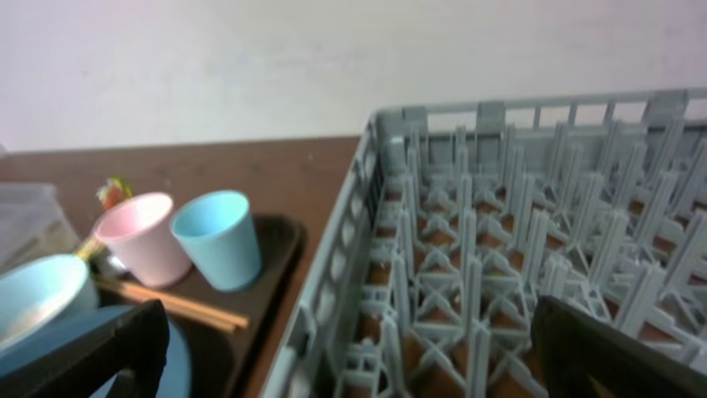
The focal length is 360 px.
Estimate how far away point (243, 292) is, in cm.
37.3
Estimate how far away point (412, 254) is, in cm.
31.9
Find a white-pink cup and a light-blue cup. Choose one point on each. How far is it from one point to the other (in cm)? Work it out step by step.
White-pink cup: at (116, 230), depth ≈ 37.8 cm
Light-blue cup: at (212, 222), depth ≈ 38.2 cm
Difference in the image plane ≈ 10.2 cm
Depth difference = 38.2 - 37.8 = 0.4 cm
Straight-line distance = sqrt(difference in the image plane^2 + depth difference^2) = sqrt(10.2^2 + 0.4^2) = 10.2 cm
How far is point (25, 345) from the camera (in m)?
0.30
